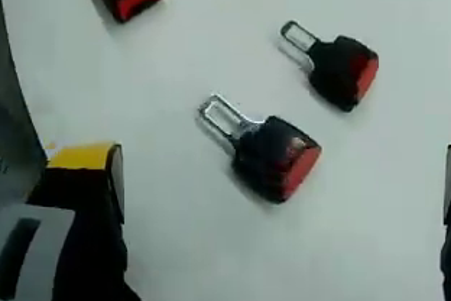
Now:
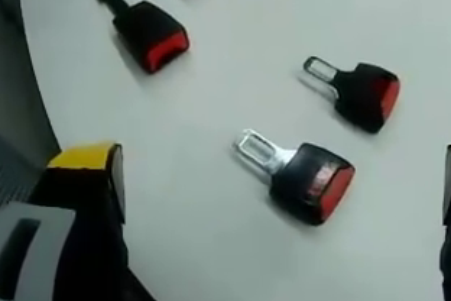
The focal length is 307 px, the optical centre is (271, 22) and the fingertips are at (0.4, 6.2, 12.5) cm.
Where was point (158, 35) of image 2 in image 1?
out of view
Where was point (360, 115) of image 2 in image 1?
[334, 91]
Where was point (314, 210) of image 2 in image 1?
[277, 187]
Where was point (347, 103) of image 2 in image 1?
[322, 76]
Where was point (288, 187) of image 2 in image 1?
[252, 161]
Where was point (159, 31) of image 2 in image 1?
out of view
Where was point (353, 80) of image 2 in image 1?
[331, 52]
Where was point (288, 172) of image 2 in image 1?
[253, 146]
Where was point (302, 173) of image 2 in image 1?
[268, 148]
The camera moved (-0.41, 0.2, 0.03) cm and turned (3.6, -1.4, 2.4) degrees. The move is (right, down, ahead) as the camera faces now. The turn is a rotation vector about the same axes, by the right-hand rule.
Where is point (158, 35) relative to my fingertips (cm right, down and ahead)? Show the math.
Match in image 1: out of view, so can't triangulate
Depth ~ 26.3 cm
Right of the camera ~ -10.2 cm
Down from the camera ~ 1.2 cm
From the fingertips = (right, down, depth) - fingertips = (-10.2, 1.2, 26.3) - (0.4, 6.2, 12.5) = (-10.6, -5.0, 13.8) cm
Would the fingertips close on that exact spot? no
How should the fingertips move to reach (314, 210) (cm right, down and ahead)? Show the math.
Match in image 1: (277, 187)
Lens distortion: too large to triangulate
Depth ~ 17.8 cm
Right of the camera ~ 2.9 cm
Down from the camera ~ 12.7 cm
From the fingertips = (right, down, depth) - fingertips = (2.9, 12.7, 17.8) - (0.4, 6.2, 12.5) = (2.5, 6.5, 5.3) cm
Would the fingertips close on that exact spot? no
